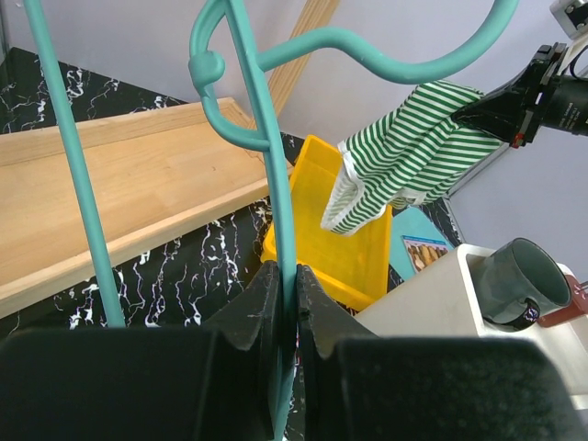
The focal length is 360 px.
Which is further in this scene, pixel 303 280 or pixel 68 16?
pixel 68 16

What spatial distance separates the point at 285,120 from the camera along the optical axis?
0.887 meters

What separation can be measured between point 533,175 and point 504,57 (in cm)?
32.6

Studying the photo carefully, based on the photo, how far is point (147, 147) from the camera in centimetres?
67.4

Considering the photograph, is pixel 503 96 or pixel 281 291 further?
pixel 503 96

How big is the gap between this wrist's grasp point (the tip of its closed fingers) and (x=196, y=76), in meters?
0.082

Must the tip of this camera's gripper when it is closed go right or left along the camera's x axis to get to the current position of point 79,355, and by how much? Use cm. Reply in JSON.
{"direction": "left", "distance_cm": 1.8}

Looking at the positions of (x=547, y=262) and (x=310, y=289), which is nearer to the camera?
(x=310, y=289)

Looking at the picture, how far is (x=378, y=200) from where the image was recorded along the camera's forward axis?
53.3cm

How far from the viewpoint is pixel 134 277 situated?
53.0 cm

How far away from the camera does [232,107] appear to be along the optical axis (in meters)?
0.798

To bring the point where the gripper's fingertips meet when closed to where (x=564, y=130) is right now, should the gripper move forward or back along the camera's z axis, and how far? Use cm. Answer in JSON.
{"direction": "forward", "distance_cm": 24.1}

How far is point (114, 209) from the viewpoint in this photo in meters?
0.570

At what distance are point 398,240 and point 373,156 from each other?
39.9 cm

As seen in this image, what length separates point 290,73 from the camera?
25.26 inches

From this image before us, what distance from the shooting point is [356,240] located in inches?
31.29

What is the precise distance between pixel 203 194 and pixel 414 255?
51.2cm

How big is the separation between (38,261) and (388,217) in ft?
2.119

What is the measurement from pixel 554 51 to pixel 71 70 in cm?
80.2

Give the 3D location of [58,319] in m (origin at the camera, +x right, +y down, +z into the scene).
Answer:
(-0.304, 0.123, 0.455)

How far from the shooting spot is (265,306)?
0.321ft

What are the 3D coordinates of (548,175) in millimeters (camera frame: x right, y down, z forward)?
(650, -125, 911)

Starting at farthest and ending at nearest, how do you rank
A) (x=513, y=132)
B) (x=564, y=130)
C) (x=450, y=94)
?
1. (x=450, y=94)
2. (x=513, y=132)
3. (x=564, y=130)

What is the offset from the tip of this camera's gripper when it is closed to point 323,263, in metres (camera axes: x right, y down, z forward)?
(0.059, 0.059, 0.564)

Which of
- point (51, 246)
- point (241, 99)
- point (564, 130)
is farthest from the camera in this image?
point (241, 99)

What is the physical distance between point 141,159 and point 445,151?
1.683 ft

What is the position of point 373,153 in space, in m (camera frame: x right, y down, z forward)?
(0.112, -0.101, 0.515)
